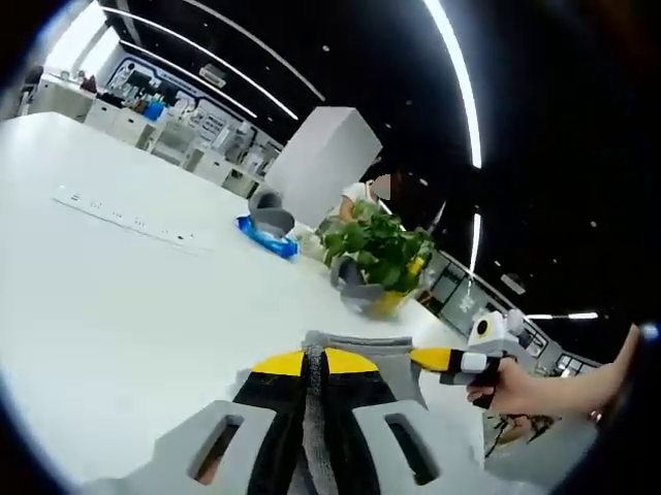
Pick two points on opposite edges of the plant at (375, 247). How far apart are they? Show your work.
Actual size ≈ 19.6 cm
Edge pixels: (363, 275), (391, 215)
Size in pixels = sqrt((391 - 363)^2 + (275 - 215)^2) = 66 px
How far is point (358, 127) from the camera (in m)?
3.220
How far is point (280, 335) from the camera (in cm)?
25.7
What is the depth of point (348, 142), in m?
3.271
